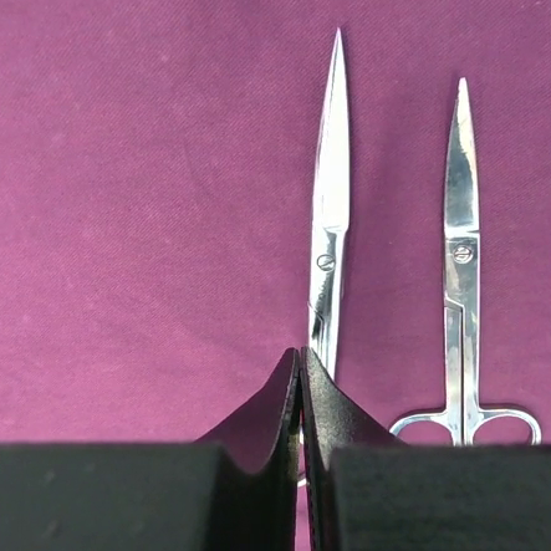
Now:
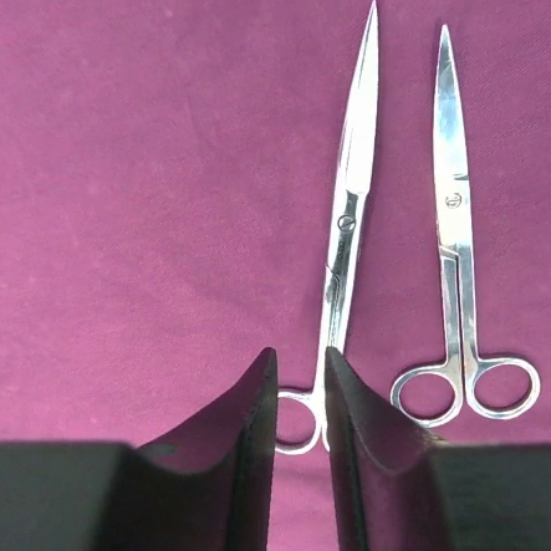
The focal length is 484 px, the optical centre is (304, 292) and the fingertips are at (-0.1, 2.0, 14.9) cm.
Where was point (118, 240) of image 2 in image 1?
[113, 283]
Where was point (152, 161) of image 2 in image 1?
[147, 206]
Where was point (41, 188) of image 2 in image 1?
[34, 230]
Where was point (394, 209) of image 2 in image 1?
[400, 259]
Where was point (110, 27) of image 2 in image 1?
[102, 72]
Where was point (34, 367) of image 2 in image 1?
[29, 402]
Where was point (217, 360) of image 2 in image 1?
[214, 401]
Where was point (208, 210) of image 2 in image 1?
[205, 256]
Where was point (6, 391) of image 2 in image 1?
[2, 424]
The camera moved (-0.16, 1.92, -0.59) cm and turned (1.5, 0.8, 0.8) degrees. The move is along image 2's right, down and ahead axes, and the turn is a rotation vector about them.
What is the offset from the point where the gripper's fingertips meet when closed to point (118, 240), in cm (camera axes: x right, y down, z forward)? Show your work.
Match in image 1: (113, 283)
Lens distortion: small
Without the rotation = (113, 283) rotated by (-1.5, -0.8, -0.8) degrees = (105, 298)
Shift in y = 298 − 240 = 58 px
Pixels from centre = 298 − 292 = 6 px
Depth = (focal length × move down − pixels from centre × move ahead) ÷ shift = (484 × 1.92 − 6 × (-0.59)) ÷ 58 = (929.28 − (-3.54)) ÷ 58 = 932.82 ÷ 58 = 16.1 cm
Right of the camera = (x − centre x) × depth ÷ focal length = (118 − 304) × 16.1 ÷ 484 = -6.2 cm
Down from the camera = (y − centre y) × depth ÷ focal length = (240 − 292) × 16.1 ÷ 484 = -1.7 cm
From the fingertips = (right, down, depth) − fingertips = (-6.2, -1.7, 16.1) − (-0.1, 2.0, 14.9) = (-6.1, -3.7, 1.2) cm
Between the fingers? no
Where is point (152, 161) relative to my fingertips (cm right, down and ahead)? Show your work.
Match in image 1: (147, 206)
Lens distortion: small
Without the rotation = (147, 206) rotated by (-1.5, -0.8, -0.8) degrees = (139, 221)
Shift in y = 221 − 161 = 60 px
Pixels from centre = 221 − 292 = -71 px
Depth = (focal length × move down − pixels from centre × move ahead) ÷ shift = (484 × 1.92 − (-71) × (-0.59)) ÷ 60 = (929.28 − 41.89) ÷ 60 = 887.39 ÷ 60 = 14.8 cm
Right of the camera = (x − centre x) × depth ÷ focal length = (152 − 304) × 14.8 ÷ 484 = -4.6 cm
Down from the camera = (y − centre y) × depth ÷ focal length = (161 − 292) × 14.8 ÷ 484 = -4.0 cm
From the fingertips = (right, down, depth) − fingertips = (-4.6, -4.0, 14.8) − (-0.1, 2.0, 14.9) = (-4.5, -6.0, -0.1) cm
Between the fingers? no
